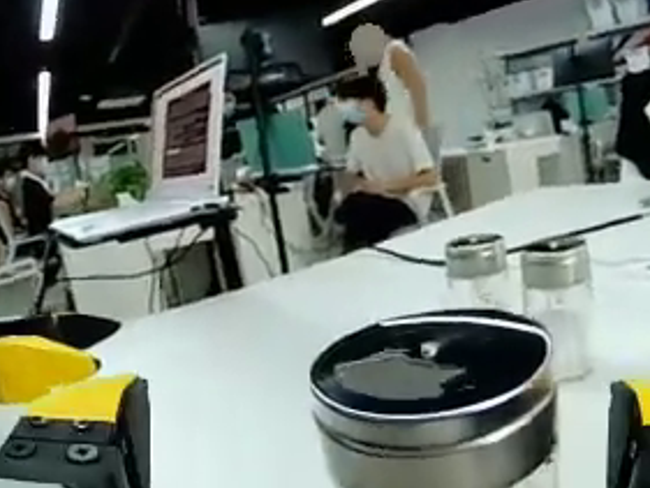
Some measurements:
* **range to point (x=595, y=336):** 0.327 m
* **range to point (x=31, y=5):** 3.299 m
* **range to point (x=58, y=431):** 0.094 m
* **range to point (x=461, y=195):** 3.577 m
* **range to point (x=246, y=292):** 0.668 m
* **range to point (x=498, y=160):** 3.263 m
* **camera-to-point (x=123, y=482) distance:** 0.086 m
* **3D distance between point (x=461, y=195) and point (x=246, y=292):** 3.150 m
